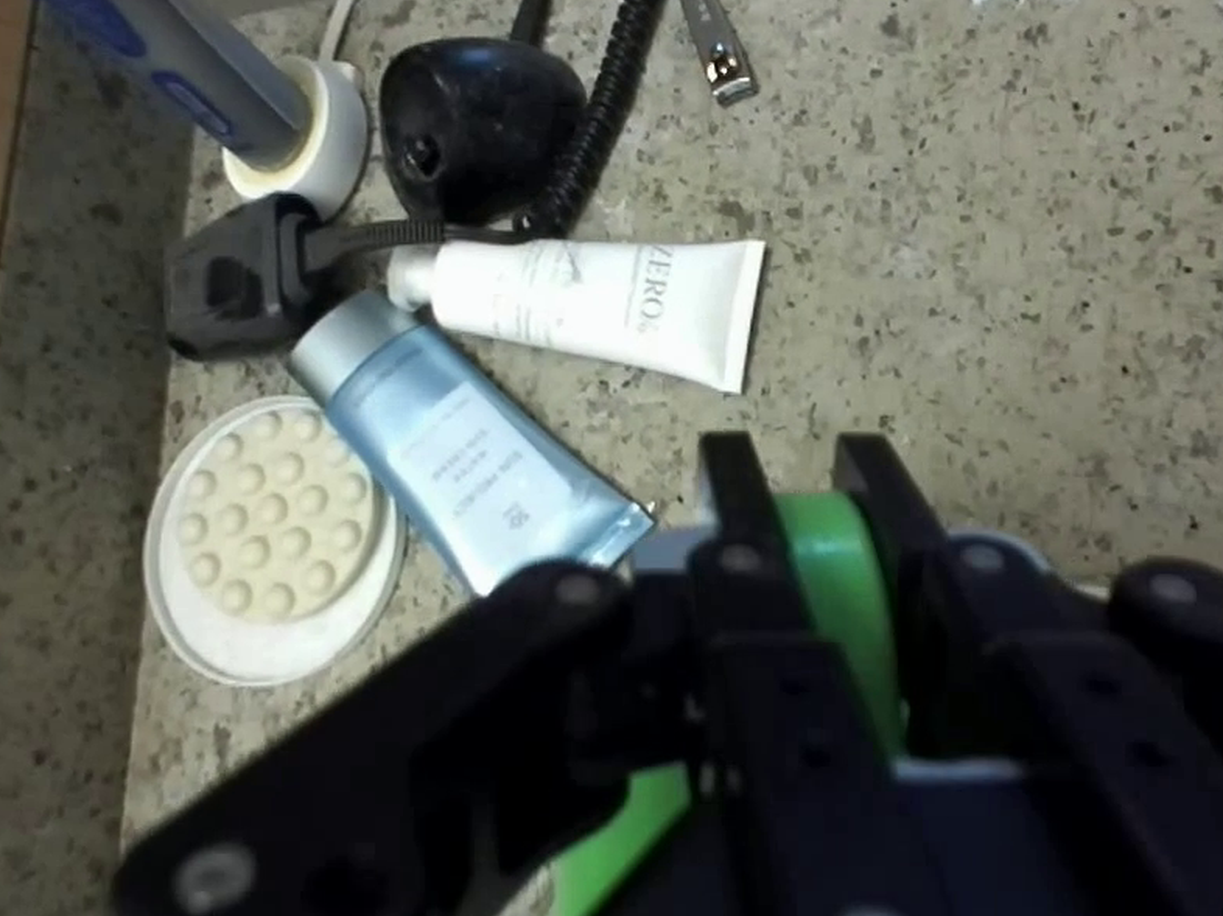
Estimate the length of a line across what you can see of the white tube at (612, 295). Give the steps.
Real span ~ 11.2 cm
Edges: (392, 260), (753, 318)
Span in the image = sqrt((753 - 392)**2 + (318 - 260)**2) = 366 px
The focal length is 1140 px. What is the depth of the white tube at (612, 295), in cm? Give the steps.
Depth = focal length * real span / span in the image = 1140 * 11.2 / 366 = 34.9 cm
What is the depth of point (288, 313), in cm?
35.4
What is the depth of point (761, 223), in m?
0.35
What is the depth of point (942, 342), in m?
0.32
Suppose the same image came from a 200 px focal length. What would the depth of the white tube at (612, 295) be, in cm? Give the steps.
Depth = focal length * real span / span in the image = 200 * 11.2 / 366 = 6.1 cm
